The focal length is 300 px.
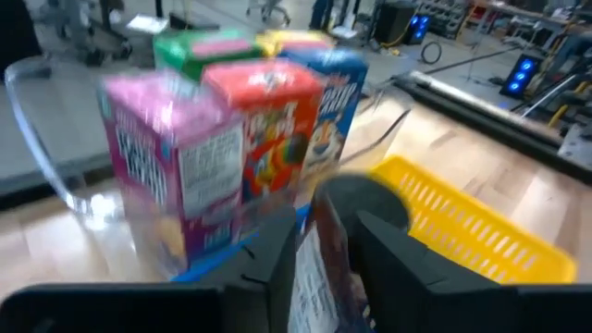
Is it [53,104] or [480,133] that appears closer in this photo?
[480,133]

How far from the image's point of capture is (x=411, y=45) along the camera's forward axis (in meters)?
4.505

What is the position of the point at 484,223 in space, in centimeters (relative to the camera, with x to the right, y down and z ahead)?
(15.1, 4.4, 24.1)

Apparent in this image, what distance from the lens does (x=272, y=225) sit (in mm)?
90

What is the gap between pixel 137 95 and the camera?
13.6cm

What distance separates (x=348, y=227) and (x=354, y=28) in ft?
14.850

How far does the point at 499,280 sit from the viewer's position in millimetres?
241

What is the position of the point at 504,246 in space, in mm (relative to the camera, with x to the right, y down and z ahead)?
(163, 61, 235)

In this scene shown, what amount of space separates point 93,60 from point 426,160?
2.782 meters

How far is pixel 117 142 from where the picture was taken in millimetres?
155

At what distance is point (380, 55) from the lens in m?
3.892

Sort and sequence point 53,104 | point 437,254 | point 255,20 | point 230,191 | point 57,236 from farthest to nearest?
point 255,20 → point 53,104 → point 57,236 → point 230,191 → point 437,254

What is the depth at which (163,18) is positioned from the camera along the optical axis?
295.5 centimetres

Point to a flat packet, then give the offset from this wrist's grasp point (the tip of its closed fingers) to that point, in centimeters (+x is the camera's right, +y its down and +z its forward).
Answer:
(310, 277), offset (-0.6, 2.2, 0.4)

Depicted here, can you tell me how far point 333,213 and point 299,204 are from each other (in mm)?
168

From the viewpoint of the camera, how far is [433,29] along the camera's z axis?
5.063 metres

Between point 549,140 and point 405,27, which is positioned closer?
point 549,140

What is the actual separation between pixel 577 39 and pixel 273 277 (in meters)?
4.647
